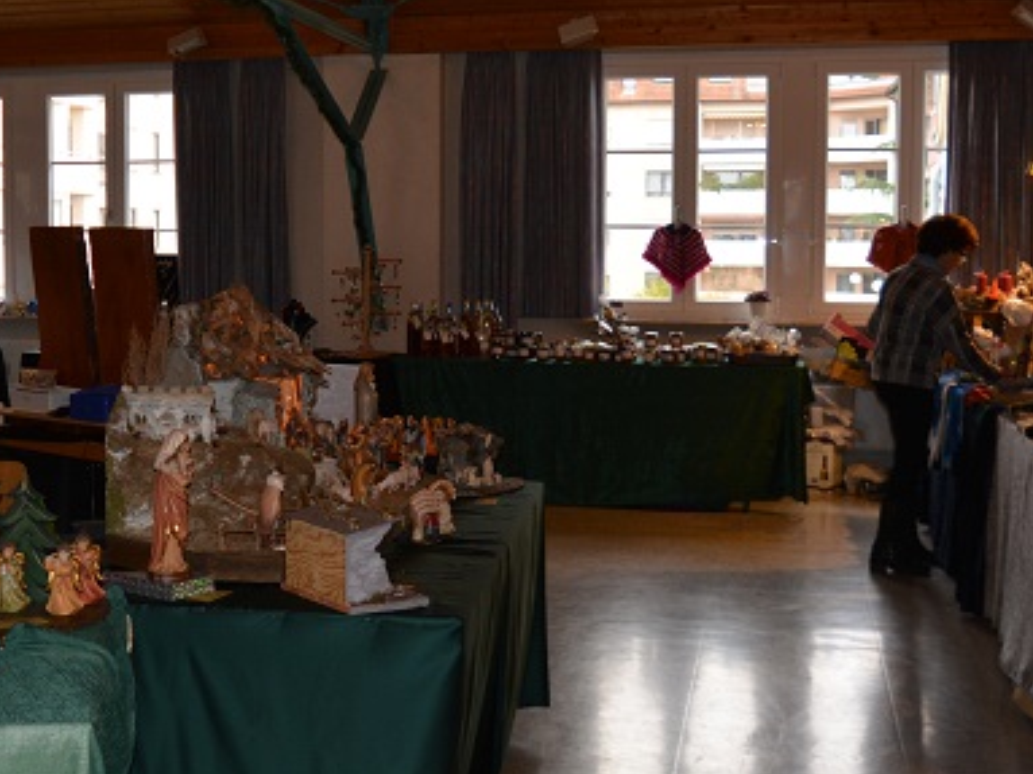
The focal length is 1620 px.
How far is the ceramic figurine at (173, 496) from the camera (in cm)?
345.0
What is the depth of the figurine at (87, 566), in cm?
318.0
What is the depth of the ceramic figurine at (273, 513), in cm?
355.0
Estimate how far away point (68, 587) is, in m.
3.087
